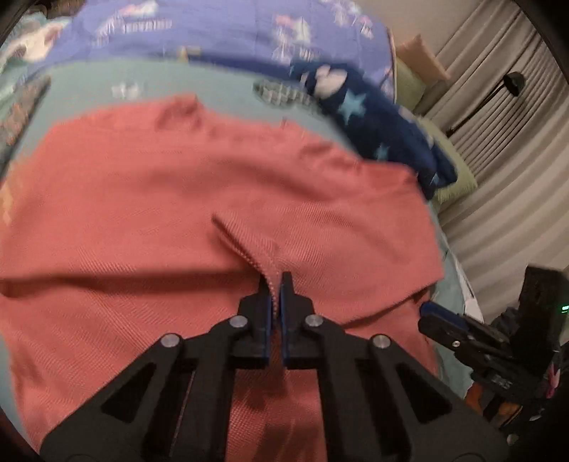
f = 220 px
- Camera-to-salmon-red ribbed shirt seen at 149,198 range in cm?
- 12.4 cm
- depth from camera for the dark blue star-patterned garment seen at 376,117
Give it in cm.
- 25.8 cm
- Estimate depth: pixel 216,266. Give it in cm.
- 11.7 cm
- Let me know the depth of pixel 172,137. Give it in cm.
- 15.9 cm
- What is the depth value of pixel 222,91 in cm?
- 24.1 cm
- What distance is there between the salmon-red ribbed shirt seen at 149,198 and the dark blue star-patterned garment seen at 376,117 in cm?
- 29.4 cm
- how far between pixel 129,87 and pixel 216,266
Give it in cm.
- 24.0 cm
